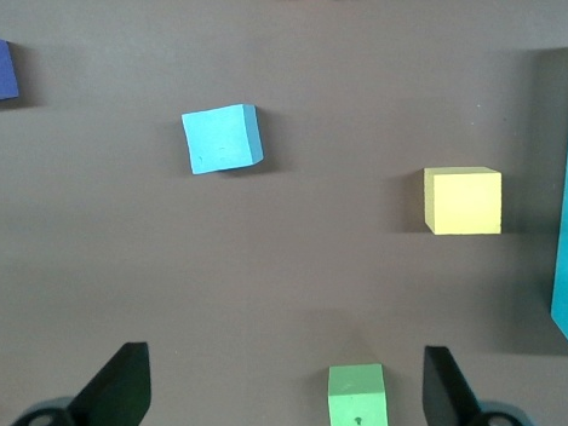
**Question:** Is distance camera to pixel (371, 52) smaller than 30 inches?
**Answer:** yes

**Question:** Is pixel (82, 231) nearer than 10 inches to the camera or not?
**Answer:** no

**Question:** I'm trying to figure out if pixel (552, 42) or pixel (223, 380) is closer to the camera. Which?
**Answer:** Pretty sure it's pixel (552, 42).

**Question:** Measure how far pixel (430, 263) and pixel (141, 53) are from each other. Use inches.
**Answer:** Roughly 15.3 inches.

